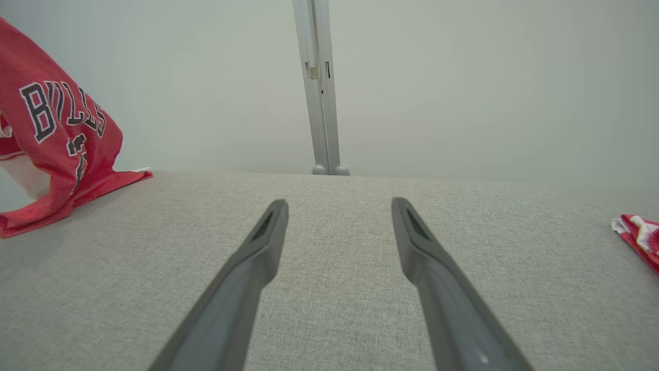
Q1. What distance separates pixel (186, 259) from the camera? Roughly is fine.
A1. 10 in

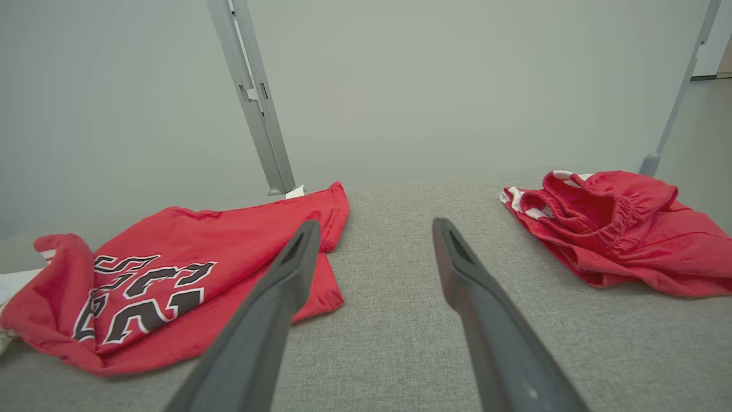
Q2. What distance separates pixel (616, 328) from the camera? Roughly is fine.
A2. 7 in

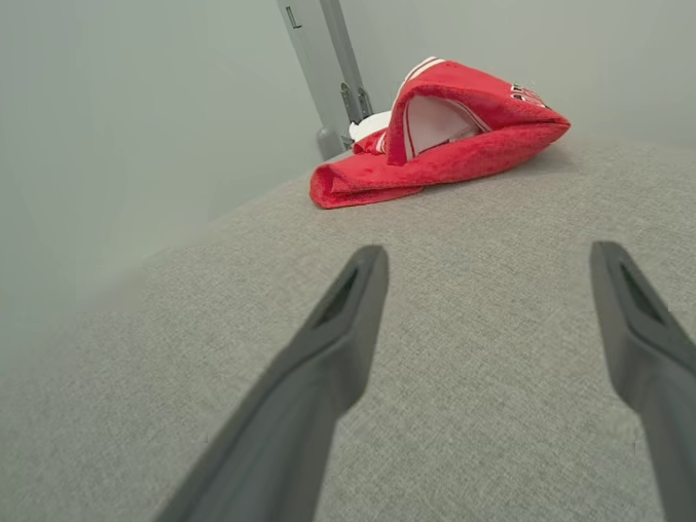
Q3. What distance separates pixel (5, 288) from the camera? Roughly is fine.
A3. 32 in

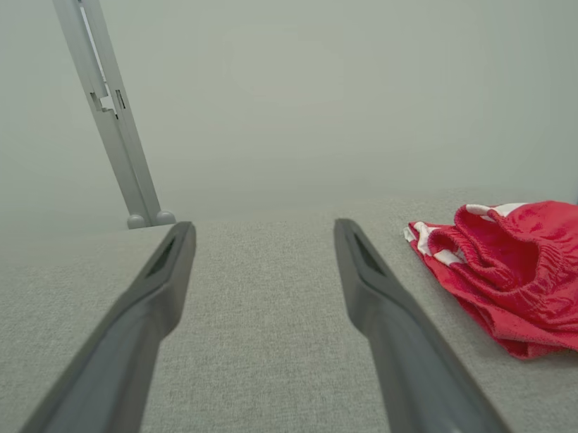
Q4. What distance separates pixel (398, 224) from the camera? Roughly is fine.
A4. 15 in

